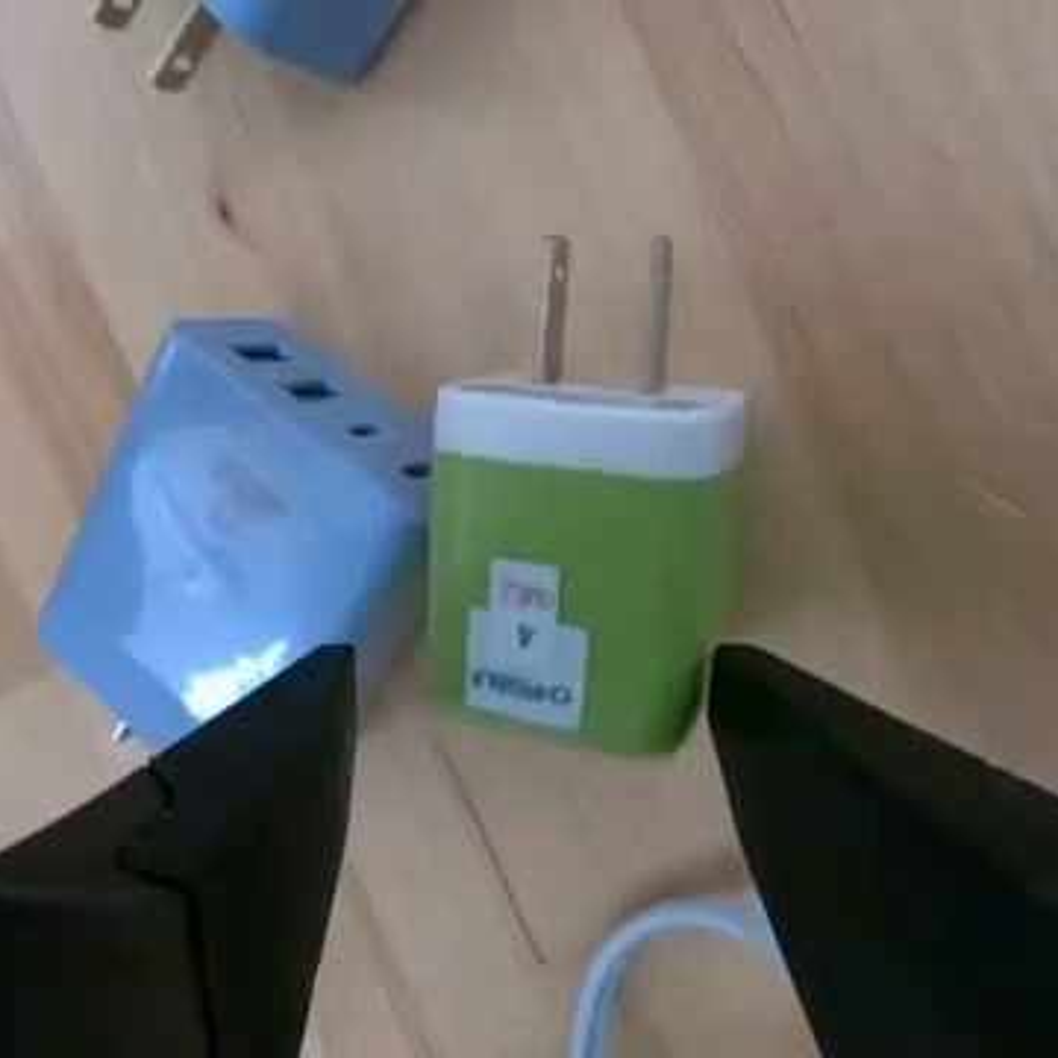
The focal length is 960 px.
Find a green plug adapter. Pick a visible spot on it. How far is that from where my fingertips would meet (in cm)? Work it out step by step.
Where the fingertips would meet: at (550, 686), depth ≈ 10.9 cm
Green plug adapter: at (583, 580), depth ≈ 9.5 cm
Ahead = object depth - fingertip depth = 9.5 - 10.9 = -1.4 cm
Right of the fingertips ≈ 0.2 cm
Down from the fingertips ≈ -1.3 cm
Distance = √(ahead² + right² + down²) = √((-1.4)² + 0.2² + (-1.3)²) = 1.9 cm
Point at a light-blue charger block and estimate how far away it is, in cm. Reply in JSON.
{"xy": [236, 556], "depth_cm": 12.1}
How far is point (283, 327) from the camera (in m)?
0.140
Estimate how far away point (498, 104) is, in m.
0.122
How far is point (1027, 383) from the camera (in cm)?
10.5
